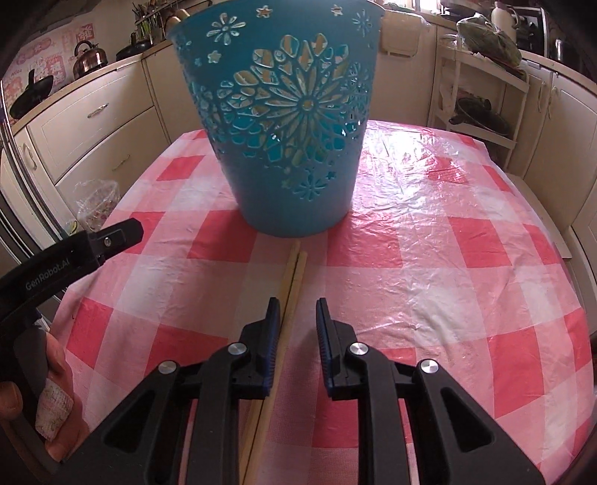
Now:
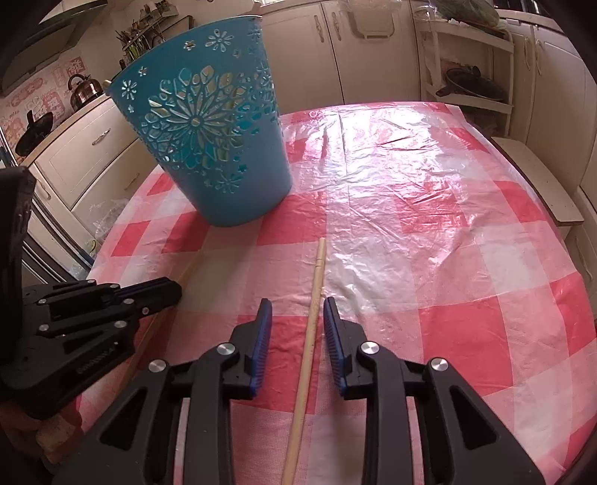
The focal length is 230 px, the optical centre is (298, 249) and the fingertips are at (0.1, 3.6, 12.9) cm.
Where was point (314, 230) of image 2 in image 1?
[389, 255]
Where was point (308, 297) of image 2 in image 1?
[399, 328]
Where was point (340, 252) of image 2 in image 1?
[419, 282]
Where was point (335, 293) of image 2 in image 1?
[422, 324]
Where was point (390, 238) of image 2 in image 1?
[458, 271]
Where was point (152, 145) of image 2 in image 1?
[224, 117]
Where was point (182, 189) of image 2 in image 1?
[233, 182]
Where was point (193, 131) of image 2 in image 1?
[299, 115]
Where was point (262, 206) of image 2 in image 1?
[329, 221]
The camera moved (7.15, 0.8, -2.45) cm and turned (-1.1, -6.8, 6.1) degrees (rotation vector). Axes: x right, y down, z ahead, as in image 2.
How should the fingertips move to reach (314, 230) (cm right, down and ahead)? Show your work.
Same point in image 1: (389, 255)
Lens distortion: small
With the camera's turn undone = (389, 255) rotated by (1.1, 6.8, -6.1) degrees = (422, 239)
Shift in x = 422 − 314 = 108 px
Pixels from centre = 422 − 298 = 124 px
Depth = (focal length × move right − pixels from centre × move ahead) ÷ shift = (230 × 7.15 − 124 × (-2.45)) ÷ 108 = (1644.5 − (-303.8)) ÷ 108 = 1948.3 ÷ 108 = 18.0 cm
Right of the camera = (x − centre x) × depth ÷ focal length = (314 − 298) × 18.0 ÷ 230 = 1.3 cm
Down from the camera = (y − centre y) × depth ÷ focal length = (230 − 249) × 18.0 ÷ 230 = -1.5 cm
From the fingertips = (right, down, depth) − fingertips = (1.3, -1.5, 18.0) − (0.1, 3.6, 12.9) = (1.2, -5.1, 5.1) cm
Is that point where the fingertips would close? no
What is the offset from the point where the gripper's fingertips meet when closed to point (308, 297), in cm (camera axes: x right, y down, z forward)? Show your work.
Same point in image 1: (399, 328)
Lens distortion: too large to triangulate
Depth by eye ≈ 13.8 cm
Right of the camera = (x − centre x) × depth ÷ focal length = (308 − 298) × 13.8 ÷ 230 = 0.6 cm
Down from the camera = (y − centre y) × depth ÷ focal length = (297 − 249) × 13.8 ÷ 230 = 2.9 cm
From the fingertips = (right, down, depth) − fingertips = (0.6, 2.9, 13.8) − (0.1, 3.6, 12.9) = (0.5, -0.7, 0.9) cm
Is that point where the fingertips would close? maybe
